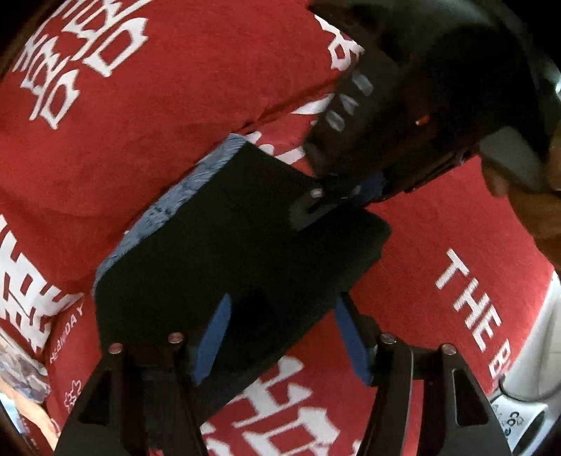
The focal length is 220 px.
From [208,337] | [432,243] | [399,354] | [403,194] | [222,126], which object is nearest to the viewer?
[399,354]

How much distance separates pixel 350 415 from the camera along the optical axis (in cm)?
14.0

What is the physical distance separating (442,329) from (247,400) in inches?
7.70

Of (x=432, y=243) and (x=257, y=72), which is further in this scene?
(x=257, y=72)

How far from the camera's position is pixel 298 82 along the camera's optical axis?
0.289 meters

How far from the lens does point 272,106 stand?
30.4 cm

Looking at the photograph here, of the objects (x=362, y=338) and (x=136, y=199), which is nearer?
(x=362, y=338)

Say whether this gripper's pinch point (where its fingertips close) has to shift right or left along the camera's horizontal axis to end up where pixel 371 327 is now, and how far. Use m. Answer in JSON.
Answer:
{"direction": "right", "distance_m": 0.041}

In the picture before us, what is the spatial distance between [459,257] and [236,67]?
0.359 metres

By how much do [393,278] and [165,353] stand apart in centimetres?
18.6

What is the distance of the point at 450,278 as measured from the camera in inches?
6.38

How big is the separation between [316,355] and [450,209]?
0.678 ft

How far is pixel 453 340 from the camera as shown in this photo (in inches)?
5.57

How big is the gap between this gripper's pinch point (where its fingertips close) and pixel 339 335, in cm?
8.2

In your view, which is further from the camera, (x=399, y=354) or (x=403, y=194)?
(x=403, y=194)

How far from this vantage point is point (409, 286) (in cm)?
17.2

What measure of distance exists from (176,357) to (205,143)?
12.40 inches

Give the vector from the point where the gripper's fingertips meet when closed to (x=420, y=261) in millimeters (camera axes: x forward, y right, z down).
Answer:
(46, 134, -13)

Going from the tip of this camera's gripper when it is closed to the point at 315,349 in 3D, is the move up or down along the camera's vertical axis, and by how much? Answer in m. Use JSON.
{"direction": "down", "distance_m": 0.062}

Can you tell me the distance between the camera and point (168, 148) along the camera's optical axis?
0.265 m

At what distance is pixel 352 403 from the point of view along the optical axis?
145 mm

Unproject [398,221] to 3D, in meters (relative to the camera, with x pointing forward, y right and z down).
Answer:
(0.198, 0.119, -0.017)

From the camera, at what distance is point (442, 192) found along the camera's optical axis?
0.195 meters

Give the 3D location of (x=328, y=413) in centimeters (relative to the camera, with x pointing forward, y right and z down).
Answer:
(14.5, 4.2, 15.6)

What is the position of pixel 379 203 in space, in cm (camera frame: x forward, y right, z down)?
(21.2, 10.3, -3.7)

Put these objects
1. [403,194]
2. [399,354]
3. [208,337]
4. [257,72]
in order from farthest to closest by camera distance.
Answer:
[257,72] → [403,194] → [208,337] → [399,354]

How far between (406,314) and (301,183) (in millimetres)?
154
